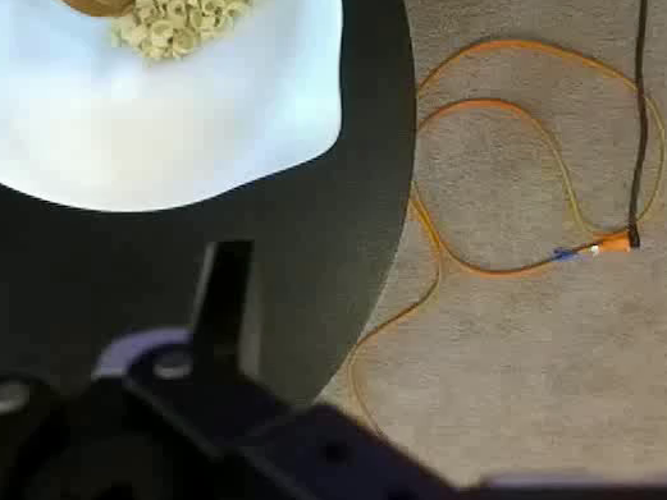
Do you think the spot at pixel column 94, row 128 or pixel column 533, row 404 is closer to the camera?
The spot at pixel column 94, row 128
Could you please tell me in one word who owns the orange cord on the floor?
Unknown
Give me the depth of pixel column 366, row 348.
Around 191.8 cm
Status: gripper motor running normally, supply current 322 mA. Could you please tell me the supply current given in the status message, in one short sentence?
The supply current is 322 mA.
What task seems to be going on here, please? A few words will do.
Possibly handling small food pieces
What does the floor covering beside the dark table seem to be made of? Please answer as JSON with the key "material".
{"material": "carpet"}
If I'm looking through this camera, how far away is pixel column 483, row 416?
Around 202.5 cm
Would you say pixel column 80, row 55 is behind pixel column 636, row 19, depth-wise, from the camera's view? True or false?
False
